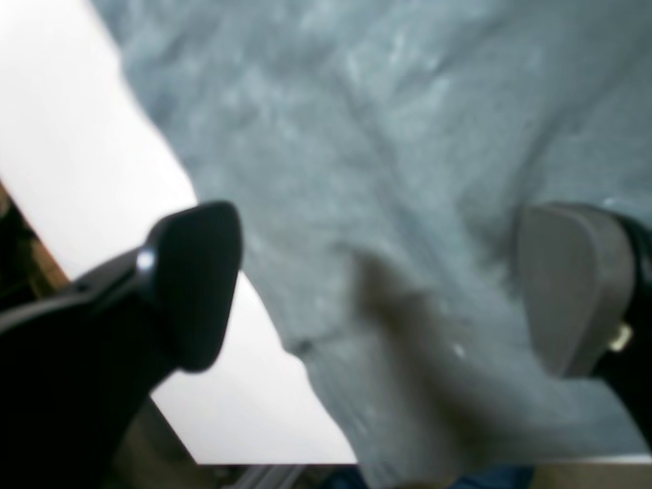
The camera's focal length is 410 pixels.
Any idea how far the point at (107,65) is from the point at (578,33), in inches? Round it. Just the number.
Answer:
8
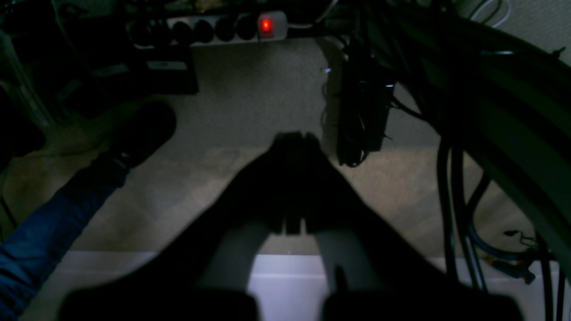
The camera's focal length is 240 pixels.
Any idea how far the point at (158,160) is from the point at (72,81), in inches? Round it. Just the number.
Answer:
13
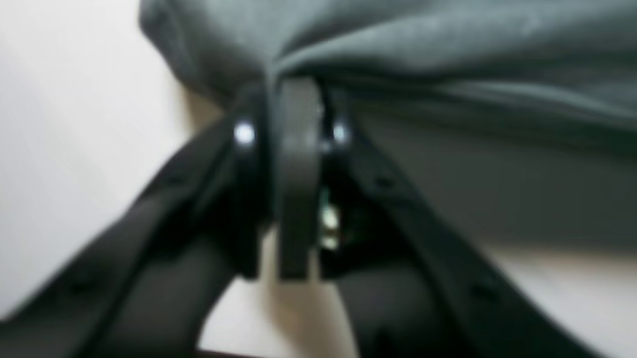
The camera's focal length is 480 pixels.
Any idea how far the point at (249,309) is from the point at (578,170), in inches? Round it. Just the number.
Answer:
5
